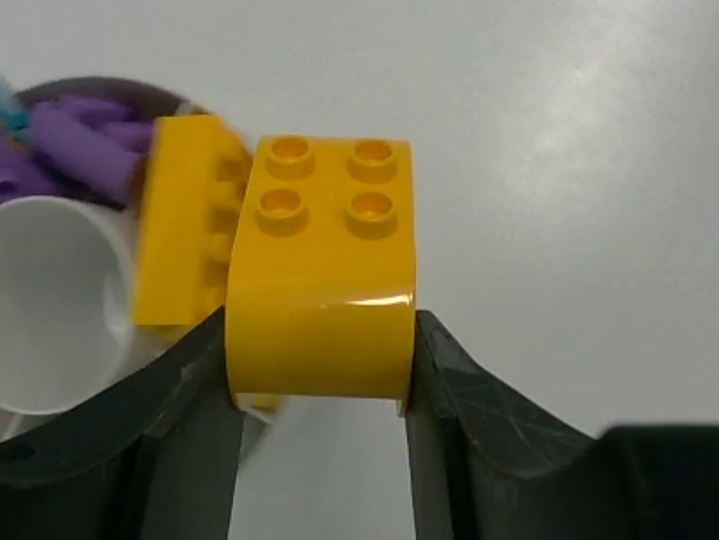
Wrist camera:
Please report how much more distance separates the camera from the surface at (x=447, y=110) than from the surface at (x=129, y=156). 3.8 inches
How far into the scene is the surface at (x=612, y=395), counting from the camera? 11.1 inches
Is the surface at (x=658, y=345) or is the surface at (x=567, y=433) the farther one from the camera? The surface at (x=658, y=345)
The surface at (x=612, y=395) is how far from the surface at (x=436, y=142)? 4.9 inches
